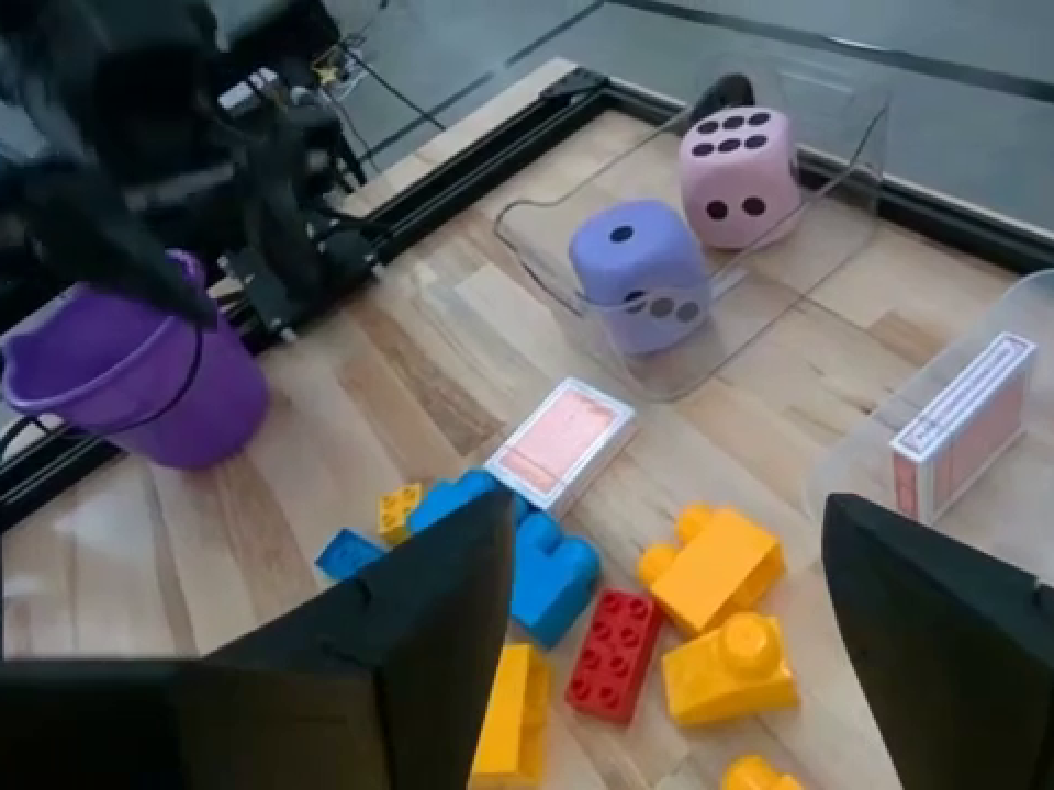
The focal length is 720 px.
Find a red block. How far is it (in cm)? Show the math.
Pixel: (615, 655)
Endpoints: (595, 714), (635, 596)
Size in the image = √((635 - 595)² + (714 - 596)²) = 125 px
Actual size ≈ 6.3 cm
Depth = focal length × actual size / size in the image = 720 × 6.3 / 125 = 36.3 cm
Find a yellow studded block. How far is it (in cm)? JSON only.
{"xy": [727, 679], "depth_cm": 33.7}
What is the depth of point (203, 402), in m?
0.555
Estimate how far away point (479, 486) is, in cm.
47.0
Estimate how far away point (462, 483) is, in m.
0.473
